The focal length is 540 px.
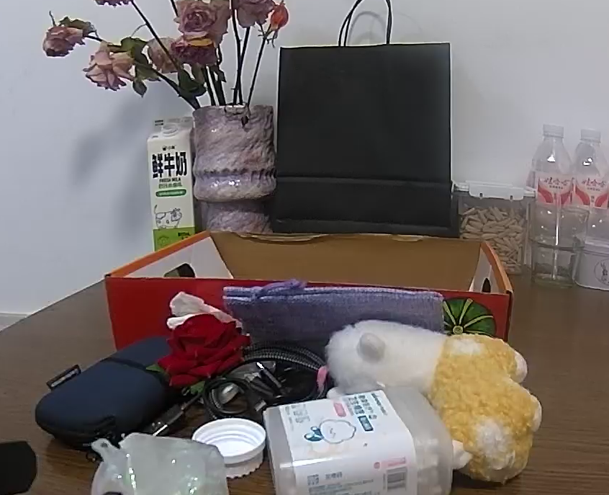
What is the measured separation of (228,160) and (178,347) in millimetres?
498

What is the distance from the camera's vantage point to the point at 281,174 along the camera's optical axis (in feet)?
2.637

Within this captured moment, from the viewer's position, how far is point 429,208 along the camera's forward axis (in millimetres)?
746

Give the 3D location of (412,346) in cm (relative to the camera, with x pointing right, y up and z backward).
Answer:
(6.3, -5.6, -30.3)

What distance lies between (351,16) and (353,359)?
687 mm

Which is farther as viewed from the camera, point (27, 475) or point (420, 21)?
point (420, 21)

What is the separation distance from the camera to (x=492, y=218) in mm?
730

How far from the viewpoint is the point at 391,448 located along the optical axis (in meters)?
0.227

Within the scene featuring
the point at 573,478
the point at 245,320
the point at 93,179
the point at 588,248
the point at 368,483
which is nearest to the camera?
the point at 368,483

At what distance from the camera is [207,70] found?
0.771m

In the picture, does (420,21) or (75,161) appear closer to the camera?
(420,21)

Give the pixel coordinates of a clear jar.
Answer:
(493, 223)

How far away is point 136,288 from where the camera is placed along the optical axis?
1.422ft

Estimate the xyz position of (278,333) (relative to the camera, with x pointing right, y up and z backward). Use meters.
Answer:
(-0.018, -0.060, -0.376)

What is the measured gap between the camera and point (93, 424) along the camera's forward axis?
28.9 centimetres

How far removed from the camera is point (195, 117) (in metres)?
0.830

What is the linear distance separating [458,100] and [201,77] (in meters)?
0.403

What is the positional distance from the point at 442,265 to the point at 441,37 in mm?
427
